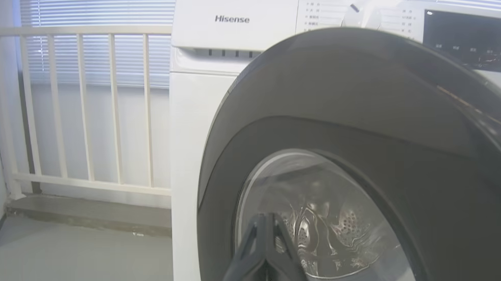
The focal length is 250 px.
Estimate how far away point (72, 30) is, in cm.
101.6
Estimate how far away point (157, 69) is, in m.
1.040
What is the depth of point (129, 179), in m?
1.236
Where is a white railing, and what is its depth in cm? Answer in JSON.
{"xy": [20, 32], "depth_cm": 103.7}
